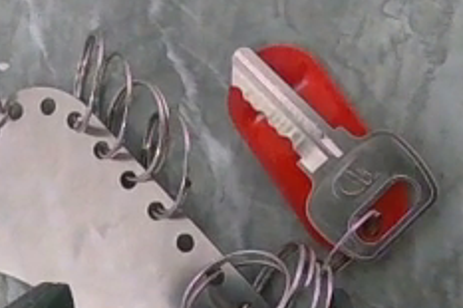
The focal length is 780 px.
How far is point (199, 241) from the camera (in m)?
0.17
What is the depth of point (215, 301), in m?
0.17
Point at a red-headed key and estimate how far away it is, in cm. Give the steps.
Position in the image: (340, 171)
Endpoints: (233, 63), (401, 231)
Size in the image = √((401 - 233)² + (231 - 63)²) = 238 px
Real size ≈ 5.1 cm
Distance = focal length · real size / size in the image = 780 · 5.1 / 238 = 16.7 cm
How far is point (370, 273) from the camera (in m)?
0.16
